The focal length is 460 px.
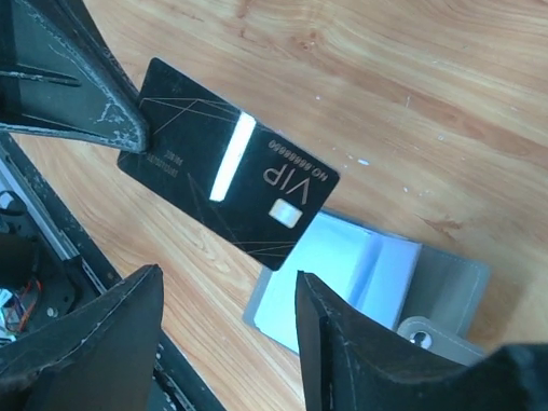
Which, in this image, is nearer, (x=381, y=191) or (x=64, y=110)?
(x=64, y=110)

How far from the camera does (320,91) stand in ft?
1.225

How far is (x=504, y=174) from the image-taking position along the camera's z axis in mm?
289

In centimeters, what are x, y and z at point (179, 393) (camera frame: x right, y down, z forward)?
(-7.9, 15.7, 37.8)

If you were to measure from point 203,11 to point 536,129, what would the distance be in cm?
33.1

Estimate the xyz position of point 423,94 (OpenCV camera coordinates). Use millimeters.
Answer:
(103, -77, 329)

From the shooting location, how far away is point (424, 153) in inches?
12.53

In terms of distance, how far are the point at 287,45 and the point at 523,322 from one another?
27.6 centimetres

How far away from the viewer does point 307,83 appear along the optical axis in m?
0.382

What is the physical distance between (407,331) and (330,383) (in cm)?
16.0

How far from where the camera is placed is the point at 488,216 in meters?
0.288

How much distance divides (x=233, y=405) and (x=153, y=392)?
85mm

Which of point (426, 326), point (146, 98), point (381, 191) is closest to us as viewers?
point (146, 98)

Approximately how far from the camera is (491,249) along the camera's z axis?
28.3 cm

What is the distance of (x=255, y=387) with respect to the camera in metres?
0.339

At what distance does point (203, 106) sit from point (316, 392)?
0.114 m

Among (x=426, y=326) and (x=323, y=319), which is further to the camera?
(x=426, y=326)

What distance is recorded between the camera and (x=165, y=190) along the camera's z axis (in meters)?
0.196

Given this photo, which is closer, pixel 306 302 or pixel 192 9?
pixel 306 302

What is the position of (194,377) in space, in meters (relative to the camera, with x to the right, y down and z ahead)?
(-0.066, 0.142, 0.374)

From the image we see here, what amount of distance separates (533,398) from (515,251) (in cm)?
27.2

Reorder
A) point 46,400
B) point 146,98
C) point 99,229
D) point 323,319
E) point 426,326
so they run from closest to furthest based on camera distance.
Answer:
point 46,400 → point 323,319 → point 146,98 → point 426,326 → point 99,229

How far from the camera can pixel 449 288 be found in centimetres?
24.8
